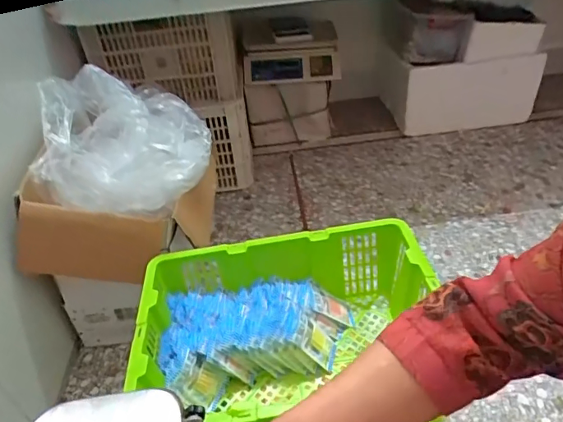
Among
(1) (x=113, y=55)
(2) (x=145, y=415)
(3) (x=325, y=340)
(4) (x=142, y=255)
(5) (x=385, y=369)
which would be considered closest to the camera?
(5) (x=385, y=369)

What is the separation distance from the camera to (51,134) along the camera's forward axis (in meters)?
0.89

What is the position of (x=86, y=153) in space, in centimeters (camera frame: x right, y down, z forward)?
(-39.1, -11.6, 93.3)

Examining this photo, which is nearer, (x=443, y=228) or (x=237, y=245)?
(x=237, y=245)

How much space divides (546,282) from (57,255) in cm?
82.9

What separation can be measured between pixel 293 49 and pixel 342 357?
124.8cm

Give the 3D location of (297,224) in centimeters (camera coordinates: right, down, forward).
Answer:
(5.0, 4.3, 148.8)

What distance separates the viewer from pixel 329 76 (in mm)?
1826

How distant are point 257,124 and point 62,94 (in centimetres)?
98.3

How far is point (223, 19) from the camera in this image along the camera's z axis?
3.998 feet

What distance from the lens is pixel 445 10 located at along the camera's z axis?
1593mm

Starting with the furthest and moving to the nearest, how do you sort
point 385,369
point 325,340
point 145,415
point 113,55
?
point 113,55
point 325,340
point 145,415
point 385,369

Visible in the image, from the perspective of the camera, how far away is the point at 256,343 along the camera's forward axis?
782mm

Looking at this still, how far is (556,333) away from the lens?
300 millimetres

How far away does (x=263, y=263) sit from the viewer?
885mm

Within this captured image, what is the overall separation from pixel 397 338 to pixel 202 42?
1.15 metres

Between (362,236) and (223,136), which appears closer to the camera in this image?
(362,236)

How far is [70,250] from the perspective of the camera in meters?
0.88

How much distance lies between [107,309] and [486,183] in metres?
1.25

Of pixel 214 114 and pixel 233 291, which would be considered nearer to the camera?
pixel 233 291

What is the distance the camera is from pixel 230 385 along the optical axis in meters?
0.79

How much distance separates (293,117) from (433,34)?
1.984ft

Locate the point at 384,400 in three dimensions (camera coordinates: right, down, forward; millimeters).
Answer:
(75, 139, 340)
